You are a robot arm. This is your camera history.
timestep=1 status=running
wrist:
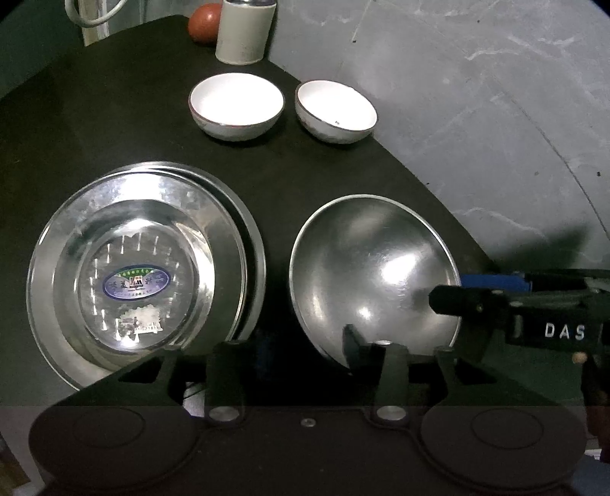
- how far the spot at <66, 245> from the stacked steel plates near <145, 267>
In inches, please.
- Roughly 2.6 inches.
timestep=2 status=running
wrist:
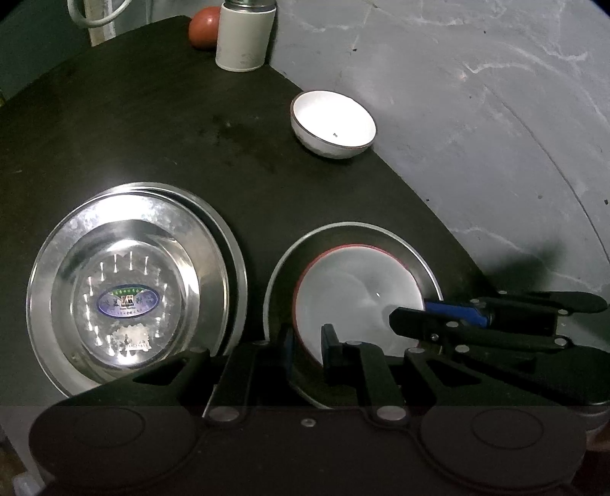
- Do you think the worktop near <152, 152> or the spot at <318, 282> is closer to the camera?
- The spot at <318, 282>.
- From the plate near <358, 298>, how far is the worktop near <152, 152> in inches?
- Roughly 8.8 inches.
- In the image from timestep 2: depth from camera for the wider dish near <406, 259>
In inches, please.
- Roughly 7.3 inches.
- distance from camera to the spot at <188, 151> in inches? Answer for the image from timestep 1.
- Roughly 9.0 inches.
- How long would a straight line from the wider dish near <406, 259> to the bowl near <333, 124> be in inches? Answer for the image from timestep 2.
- Roughly 7.0 inches.
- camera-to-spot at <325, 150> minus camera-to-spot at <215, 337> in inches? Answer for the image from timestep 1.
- Roughly 4.5 inches.
